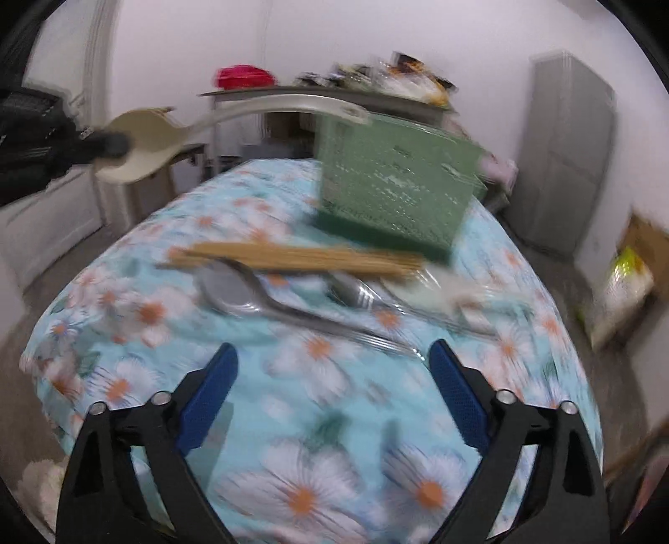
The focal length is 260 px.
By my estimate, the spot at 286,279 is 0.22 metres from the camera.
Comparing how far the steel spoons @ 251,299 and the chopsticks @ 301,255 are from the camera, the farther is the chopsticks.
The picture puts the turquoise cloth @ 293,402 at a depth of 0.14 metres.
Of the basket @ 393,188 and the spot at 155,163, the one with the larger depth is the basket @ 393,188.
